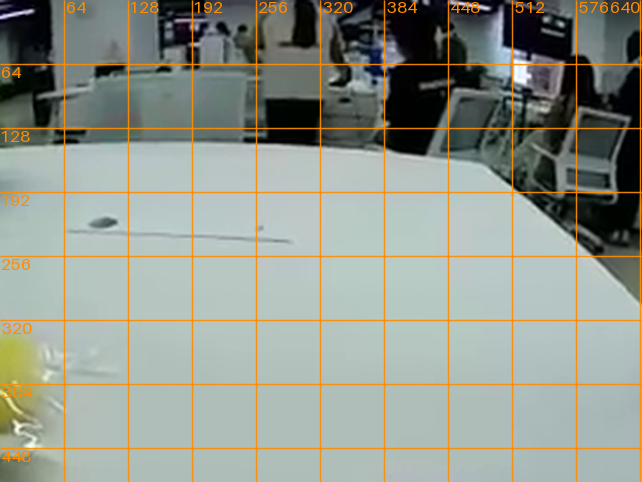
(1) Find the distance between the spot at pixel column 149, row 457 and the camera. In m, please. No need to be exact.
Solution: 0.3 m
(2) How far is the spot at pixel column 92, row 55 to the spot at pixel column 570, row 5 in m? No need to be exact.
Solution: 5.4 m
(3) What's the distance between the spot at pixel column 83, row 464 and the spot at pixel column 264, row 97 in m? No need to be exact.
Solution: 2.6 m
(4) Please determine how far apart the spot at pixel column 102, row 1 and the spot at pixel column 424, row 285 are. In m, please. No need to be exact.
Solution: 5.3 m
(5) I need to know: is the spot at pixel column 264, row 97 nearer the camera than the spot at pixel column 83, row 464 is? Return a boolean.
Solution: false
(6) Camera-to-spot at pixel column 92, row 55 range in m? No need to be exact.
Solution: 4.6 m
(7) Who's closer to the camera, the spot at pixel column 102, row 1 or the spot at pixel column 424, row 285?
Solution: the spot at pixel column 424, row 285
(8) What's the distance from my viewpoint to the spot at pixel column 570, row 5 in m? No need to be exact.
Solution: 4.7 m
